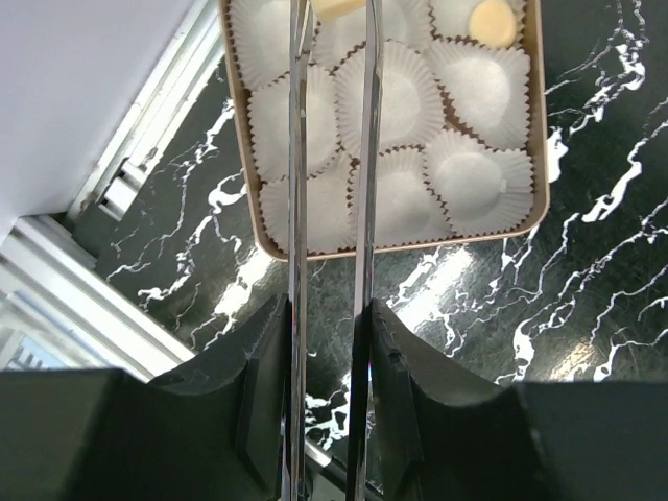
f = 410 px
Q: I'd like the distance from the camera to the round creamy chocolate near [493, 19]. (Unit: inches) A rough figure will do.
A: The round creamy chocolate near [493, 19] sits about 10 inches away.
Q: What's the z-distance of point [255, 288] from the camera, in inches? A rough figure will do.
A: Approximately 13 inches.
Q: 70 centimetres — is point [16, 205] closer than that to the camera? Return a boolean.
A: true
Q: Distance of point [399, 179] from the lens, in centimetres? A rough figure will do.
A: The camera is 28 centimetres from point [399, 179].
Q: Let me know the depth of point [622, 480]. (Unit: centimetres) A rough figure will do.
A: Roughly 3 centimetres.
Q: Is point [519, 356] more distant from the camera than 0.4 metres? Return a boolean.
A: false
